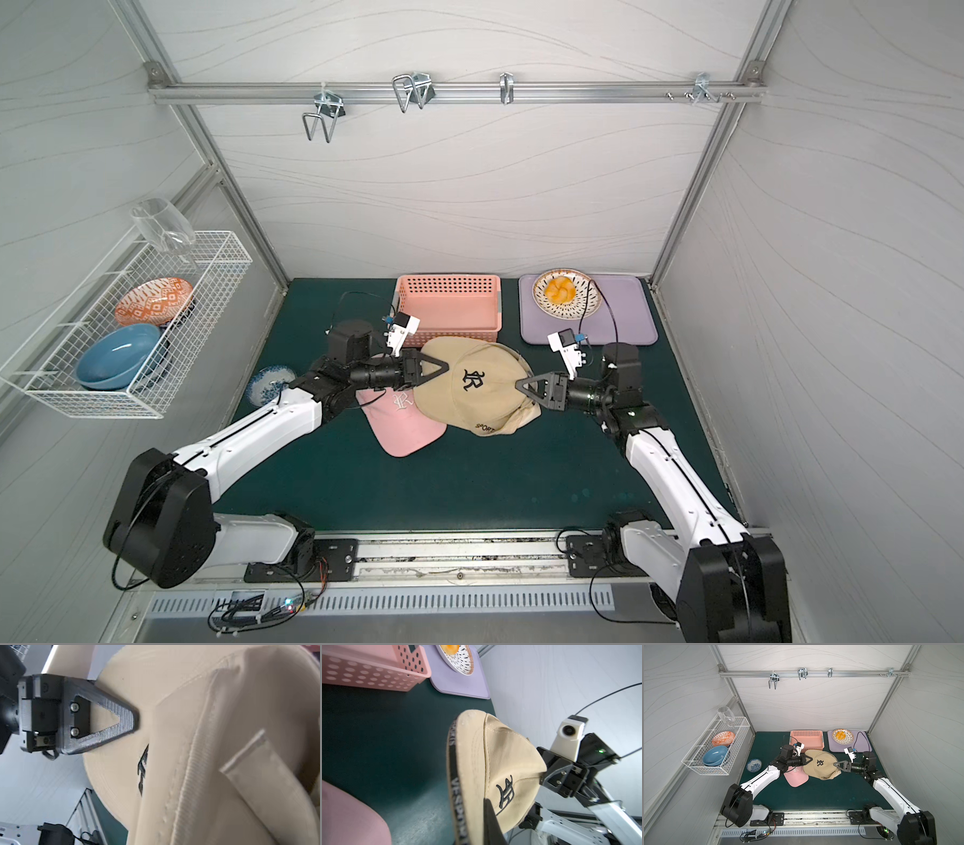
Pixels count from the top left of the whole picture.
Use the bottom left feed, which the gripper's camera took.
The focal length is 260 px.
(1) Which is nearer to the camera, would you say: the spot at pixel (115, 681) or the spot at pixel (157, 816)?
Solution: spot at pixel (157, 816)
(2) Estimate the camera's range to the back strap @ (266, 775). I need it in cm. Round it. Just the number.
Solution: 10
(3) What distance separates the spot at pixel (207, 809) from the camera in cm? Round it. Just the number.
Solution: 9
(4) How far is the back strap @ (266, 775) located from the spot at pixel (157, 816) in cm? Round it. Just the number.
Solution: 4
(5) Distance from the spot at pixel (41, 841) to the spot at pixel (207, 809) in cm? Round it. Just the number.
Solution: 47
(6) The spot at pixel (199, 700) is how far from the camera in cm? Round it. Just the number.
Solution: 9
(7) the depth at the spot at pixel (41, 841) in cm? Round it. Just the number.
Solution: 47
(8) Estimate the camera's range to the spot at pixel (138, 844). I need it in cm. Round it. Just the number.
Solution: 8
